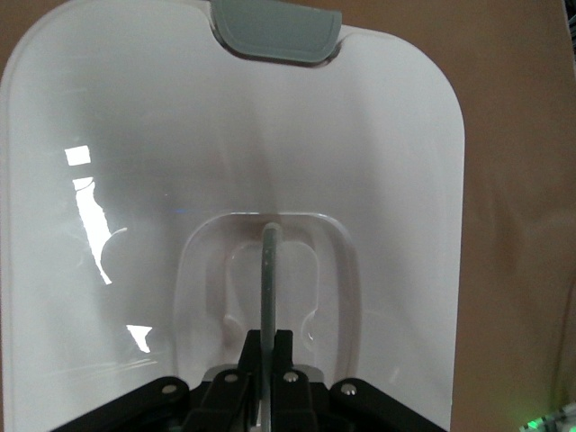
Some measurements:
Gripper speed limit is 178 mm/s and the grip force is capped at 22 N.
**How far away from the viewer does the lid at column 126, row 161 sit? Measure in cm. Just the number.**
18.1

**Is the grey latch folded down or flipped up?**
The grey latch looks folded down over the edge of the white lid.

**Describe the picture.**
A black gripper is over a glossy white plastic lid with a grey latch, resting on a brown surface.

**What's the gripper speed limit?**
178 mm/s

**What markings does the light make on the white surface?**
Bright, irregular white reflections

